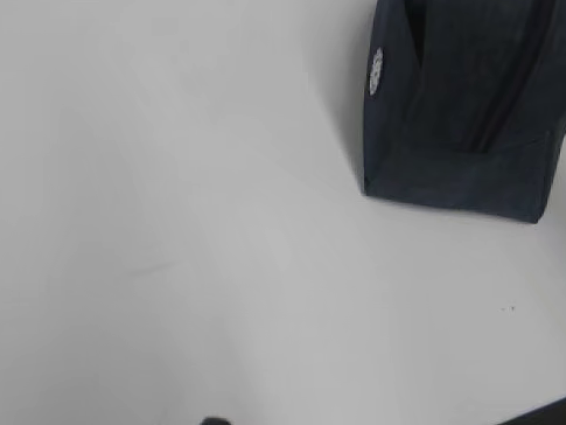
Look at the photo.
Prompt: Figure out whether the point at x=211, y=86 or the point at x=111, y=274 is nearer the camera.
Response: The point at x=111, y=274

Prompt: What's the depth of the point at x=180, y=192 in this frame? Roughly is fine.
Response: 17 inches

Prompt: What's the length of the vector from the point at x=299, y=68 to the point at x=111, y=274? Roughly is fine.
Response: 9 inches

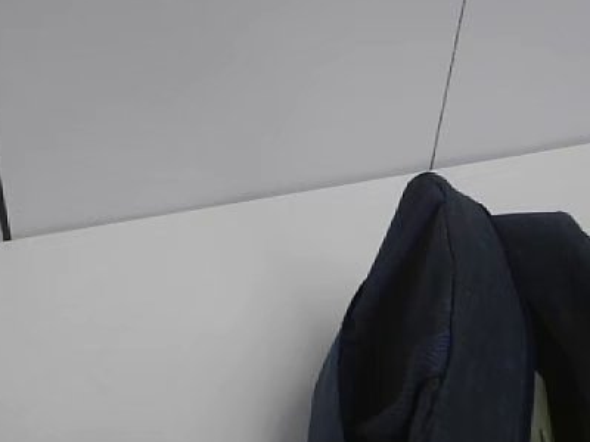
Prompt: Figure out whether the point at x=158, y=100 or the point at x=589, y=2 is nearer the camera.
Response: The point at x=158, y=100

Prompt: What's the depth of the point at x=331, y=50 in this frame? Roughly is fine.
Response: 25 inches

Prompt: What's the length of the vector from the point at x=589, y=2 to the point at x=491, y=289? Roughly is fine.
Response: 20 inches

